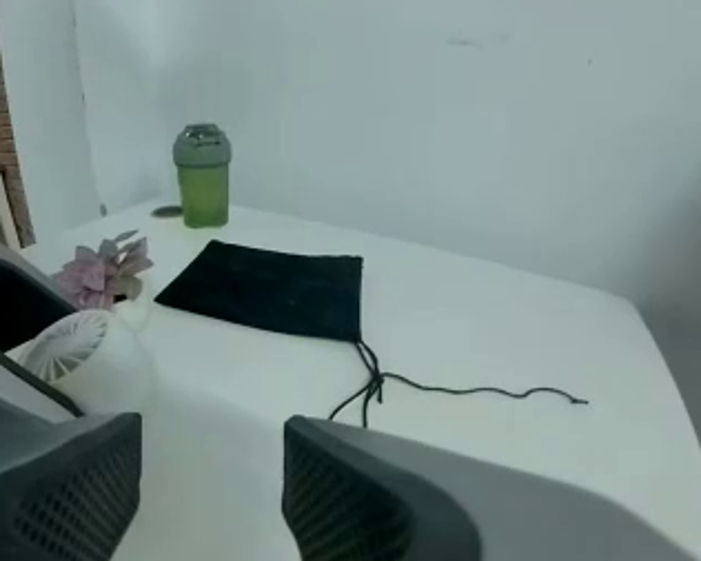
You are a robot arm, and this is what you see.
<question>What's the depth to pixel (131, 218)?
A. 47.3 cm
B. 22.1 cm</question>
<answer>A. 47.3 cm</answer>
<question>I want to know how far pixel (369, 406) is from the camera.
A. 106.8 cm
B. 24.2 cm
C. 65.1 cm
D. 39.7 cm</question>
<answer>B. 24.2 cm</answer>
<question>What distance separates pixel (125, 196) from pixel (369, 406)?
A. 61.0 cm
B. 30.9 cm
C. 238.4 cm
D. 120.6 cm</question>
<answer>A. 61.0 cm</answer>
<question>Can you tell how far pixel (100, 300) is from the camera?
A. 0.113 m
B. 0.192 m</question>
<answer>B. 0.192 m</answer>
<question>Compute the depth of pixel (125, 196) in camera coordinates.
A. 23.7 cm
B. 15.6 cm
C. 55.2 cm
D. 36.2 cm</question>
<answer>C. 55.2 cm</answer>
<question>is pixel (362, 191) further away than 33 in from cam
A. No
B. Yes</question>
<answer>A. No</answer>
